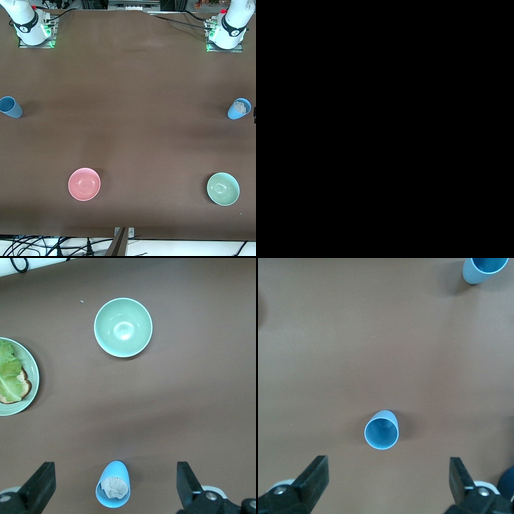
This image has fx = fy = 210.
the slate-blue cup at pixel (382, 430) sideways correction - 4.6 cm left.
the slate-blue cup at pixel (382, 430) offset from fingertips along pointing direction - 38.1 cm.
